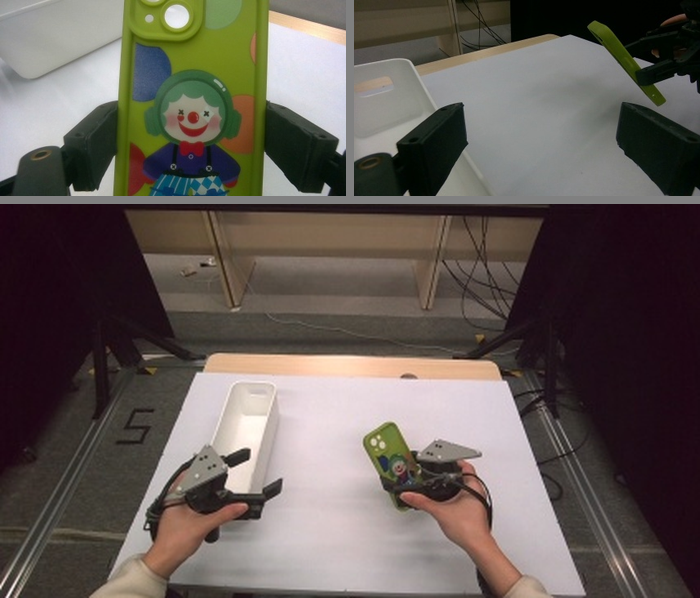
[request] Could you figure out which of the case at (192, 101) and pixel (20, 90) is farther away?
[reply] pixel (20, 90)
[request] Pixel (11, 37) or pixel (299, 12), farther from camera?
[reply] pixel (299, 12)
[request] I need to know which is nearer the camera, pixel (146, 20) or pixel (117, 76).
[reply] pixel (146, 20)
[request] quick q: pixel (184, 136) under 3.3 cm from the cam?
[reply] nope
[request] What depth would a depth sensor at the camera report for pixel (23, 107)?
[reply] approximately 23.5 cm
